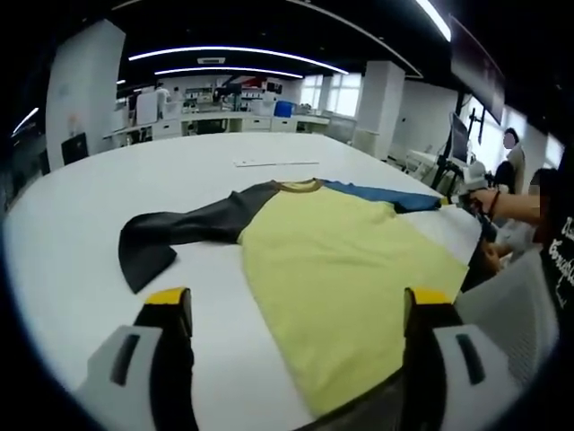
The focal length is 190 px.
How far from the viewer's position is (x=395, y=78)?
10.622ft

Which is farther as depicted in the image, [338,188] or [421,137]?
[421,137]

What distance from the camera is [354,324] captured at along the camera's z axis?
18.2 cm

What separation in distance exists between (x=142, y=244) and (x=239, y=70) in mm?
7438

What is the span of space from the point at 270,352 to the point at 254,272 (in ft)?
0.351

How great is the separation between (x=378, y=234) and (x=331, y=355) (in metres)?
0.247

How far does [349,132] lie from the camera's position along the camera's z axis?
2547 millimetres

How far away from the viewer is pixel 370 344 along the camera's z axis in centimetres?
15.9

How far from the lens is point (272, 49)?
3.747 meters

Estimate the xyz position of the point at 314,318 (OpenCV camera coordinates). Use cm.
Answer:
(2.1, 11.7, 18.7)

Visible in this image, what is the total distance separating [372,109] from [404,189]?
4.199 m

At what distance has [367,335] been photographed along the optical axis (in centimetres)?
16.9

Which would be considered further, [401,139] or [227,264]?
[401,139]

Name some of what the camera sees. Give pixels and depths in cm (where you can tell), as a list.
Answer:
- garment (332, 260): 26.8 cm
- thin strip (275, 162): 61.2 cm
- white table (72, 234)
- person (513, 162)

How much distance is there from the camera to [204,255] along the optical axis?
24.3 cm

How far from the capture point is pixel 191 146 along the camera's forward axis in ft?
2.349

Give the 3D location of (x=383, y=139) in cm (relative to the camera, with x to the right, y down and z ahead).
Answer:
(211.7, -174.8, 396.1)

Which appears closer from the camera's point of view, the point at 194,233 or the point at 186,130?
the point at 194,233
